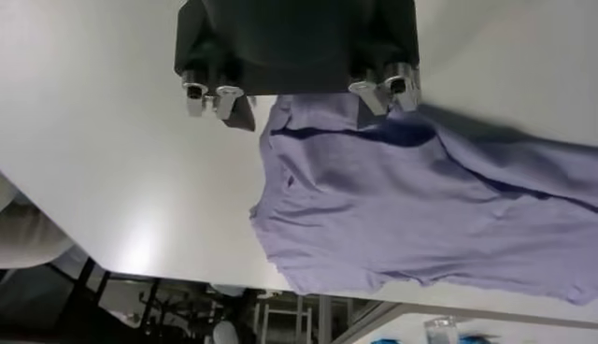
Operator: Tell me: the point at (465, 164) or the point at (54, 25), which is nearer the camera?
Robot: the point at (54, 25)
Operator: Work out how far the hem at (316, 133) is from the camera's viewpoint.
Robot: 26.0 cm
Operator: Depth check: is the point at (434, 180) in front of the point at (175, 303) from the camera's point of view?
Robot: yep
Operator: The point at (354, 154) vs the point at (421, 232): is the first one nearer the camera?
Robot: yep
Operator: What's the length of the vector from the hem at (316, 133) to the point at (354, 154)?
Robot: 3.9 cm
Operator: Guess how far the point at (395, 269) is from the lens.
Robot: 46.6 cm
